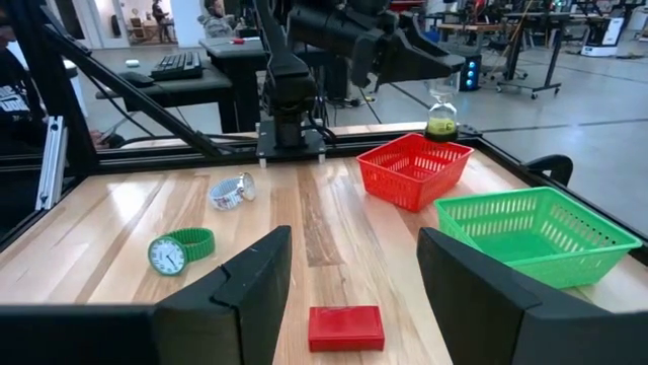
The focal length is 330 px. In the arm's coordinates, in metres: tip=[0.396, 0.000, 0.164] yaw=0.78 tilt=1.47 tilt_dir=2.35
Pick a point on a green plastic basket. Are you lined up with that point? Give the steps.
Green plastic basket: pixel (528, 226)
Spot straight below the gripper: below the image
Gap right in the image ≈ 0.231 m
Gap up in the image ≈ 0.243 m
Image right, in the arm's axes = (cos(yaw), sin(yaw)) = (cos(0.78), sin(0.78)) = (0.711, 0.703)
Image up, in the arm's axes = (-sin(yaw), cos(yaw)) = (-0.703, 0.711)
Move = gap right · image right + gap up · image up = 0.231 · (0.711, 0.703) + 0.243 · (-0.703, 0.711) = (-0.007, 0.335) m
Goal = tip + move = (0.396, 0.000) + (-0.007, 0.335) = (0.389, 0.335) m
Distance to move = √((-0.007)² + 0.335²) = 0.335 m
Lined up (within 0.02 m)? 0.335 ≥ 0.02, so no
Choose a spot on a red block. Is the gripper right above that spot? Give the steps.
Red block: pixel (345, 327)
Spot straight below the gripper: below the image
Gap right in the image ≈ 0.002 m
Gap up in the image ≈ 0.103 m
Image right, in the arm's axes = (cos(yaw), sin(yaw)) = (cos(0.78), sin(0.78)) = (0.711, 0.703)
Image up, in the arm's axes = (-sin(yaw), cos(yaw)) = (-0.703, 0.711)
Move = gap right · image right + gap up · image up = 0.002 · (0.711, 0.703) + 0.103 · (-0.703, 0.711) = (-0.071, 0.075) m
Goal = tip + move = (0.396, 0.000) + (-0.071, 0.075) = (0.325, 0.075) m
Distance to move = √((-0.071)² + 0.075²) = 0.103 m
Lined up (within 0.02 m)? 0.103 ≥ 0.02, so no
